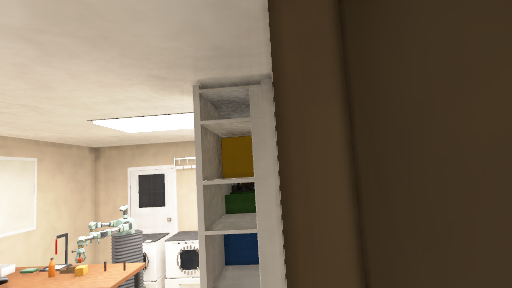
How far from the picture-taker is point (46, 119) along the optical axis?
3.36 metres

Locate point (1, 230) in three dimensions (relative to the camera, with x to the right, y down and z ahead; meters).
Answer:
(-3.808, 1.294, 4.135)

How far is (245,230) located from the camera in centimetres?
219.2

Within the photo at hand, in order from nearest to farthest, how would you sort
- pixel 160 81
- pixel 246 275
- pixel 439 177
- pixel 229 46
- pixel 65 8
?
1. pixel 439 177
2. pixel 65 8
3. pixel 229 46
4. pixel 160 81
5. pixel 246 275

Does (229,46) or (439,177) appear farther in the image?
(229,46)

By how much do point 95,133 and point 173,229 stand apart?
261.4 centimetres

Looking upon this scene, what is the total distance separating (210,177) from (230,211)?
733 millimetres

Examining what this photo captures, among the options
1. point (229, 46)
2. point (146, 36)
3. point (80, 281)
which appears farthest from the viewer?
point (80, 281)

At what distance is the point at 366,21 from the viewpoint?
56.7 cm

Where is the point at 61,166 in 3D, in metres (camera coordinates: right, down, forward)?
(-3.788, 0.438, 5.381)

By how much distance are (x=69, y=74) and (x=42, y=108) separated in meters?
1.22

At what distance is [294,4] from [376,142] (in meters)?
0.48

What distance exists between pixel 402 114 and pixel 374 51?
16.5cm

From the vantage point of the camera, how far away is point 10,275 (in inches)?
137.35

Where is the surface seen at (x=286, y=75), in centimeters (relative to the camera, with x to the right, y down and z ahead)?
(8.5, -19.1, 77.1)

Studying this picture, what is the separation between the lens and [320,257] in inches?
28.25

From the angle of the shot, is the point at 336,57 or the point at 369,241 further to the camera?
the point at 336,57

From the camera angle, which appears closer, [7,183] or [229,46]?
[229,46]

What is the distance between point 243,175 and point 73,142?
4.29 metres

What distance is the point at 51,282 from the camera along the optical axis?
10.345 feet

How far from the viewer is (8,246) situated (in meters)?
4.24

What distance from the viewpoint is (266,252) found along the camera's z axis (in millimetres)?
2163

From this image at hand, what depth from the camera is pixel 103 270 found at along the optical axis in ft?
11.37
